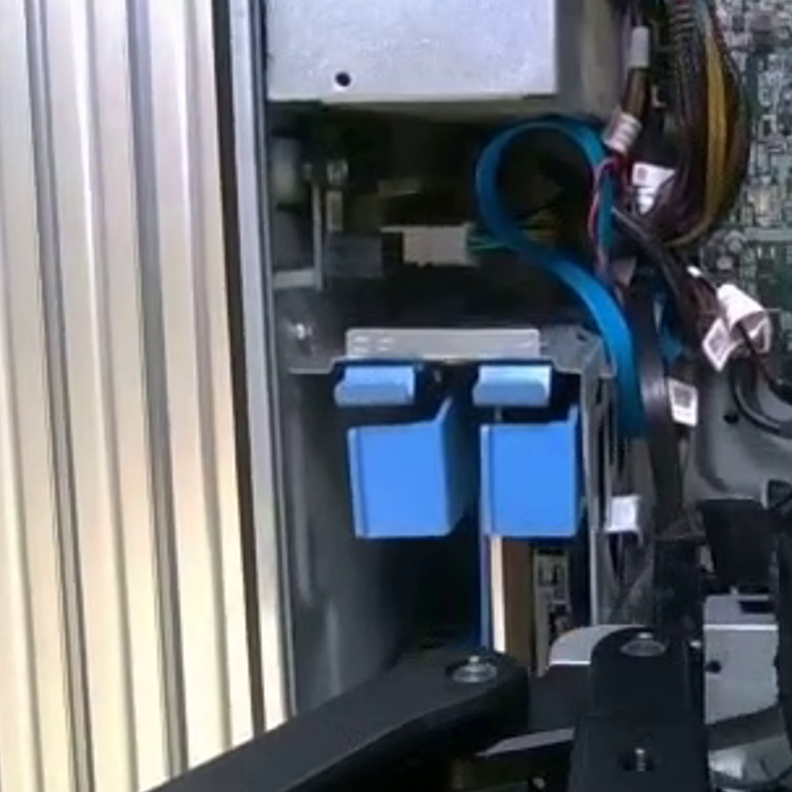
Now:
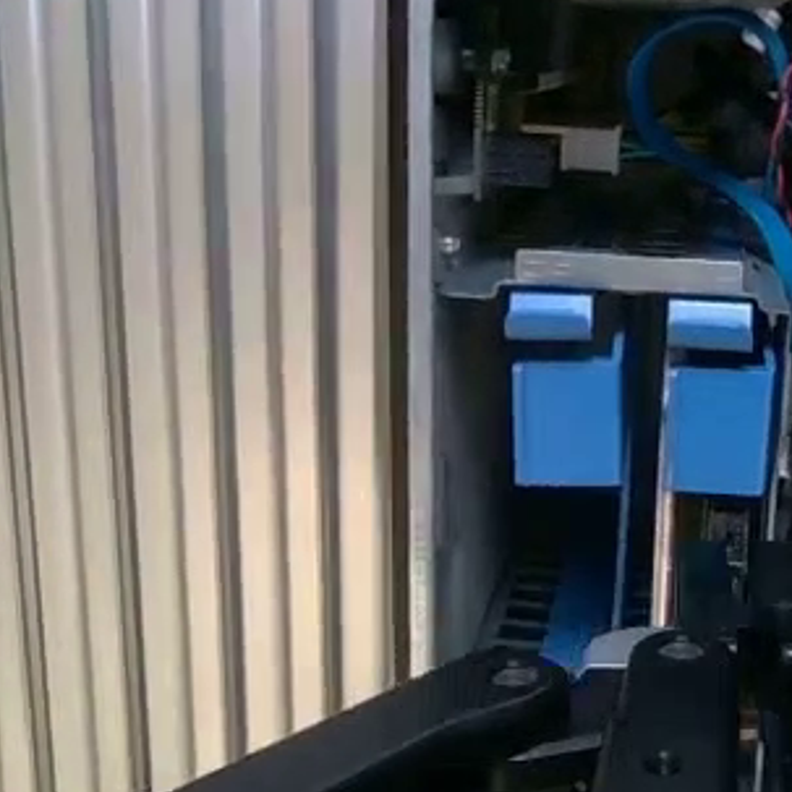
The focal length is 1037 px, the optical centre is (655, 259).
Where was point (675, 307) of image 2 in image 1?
[484, 371]
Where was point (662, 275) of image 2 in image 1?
[471, 345]
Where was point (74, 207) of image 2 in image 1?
[23, 329]
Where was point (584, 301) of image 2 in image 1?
[406, 372]
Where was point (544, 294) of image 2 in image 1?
[373, 367]
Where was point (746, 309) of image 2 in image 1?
[545, 370]
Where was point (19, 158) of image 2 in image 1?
out of view
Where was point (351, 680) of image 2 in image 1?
hidden
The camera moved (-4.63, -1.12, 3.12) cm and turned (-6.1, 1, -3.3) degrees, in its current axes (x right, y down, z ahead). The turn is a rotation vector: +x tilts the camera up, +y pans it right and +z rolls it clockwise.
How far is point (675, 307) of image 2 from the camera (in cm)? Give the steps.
In image 1: (484, 371)
Lens distortion: small
With the camera's turn undone = (484, 371) rotated by (6.1, -1, 3.3) degrees = (463, 250)
Parallax in x = 463 - 675 = -212 px
Pixels from centre = 463 - 655 = -192 px
Depth = (focal length · move right - pixels from centre · move ahead) / parallax = (1037 · (-4.63) - (-192) · 3.12) / (-212) = (-4801.31 - (-599.04)) / (-212) = -4202.27 / (-212) = 19.8 cm
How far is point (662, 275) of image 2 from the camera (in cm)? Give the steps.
In image 1: (471, 345)
Lens distortion: small
With the camera's turn undone = (471, 345) rotated by (6.1, -1, 3.3) degrees = (451, 223)
Parallax in x = 451 - 662 = -211 px
Pixels from centre = 451 - 655 = -204 px
Depth = (focal length · move right - pixels from centre · move ahead) / parallax = (1037 · (-4.63) - (-204) · 3.12) / (-211) = (-4801.31 - (-636.48)) / (-211) = -4164.83 / (-211) = 19.7 cm
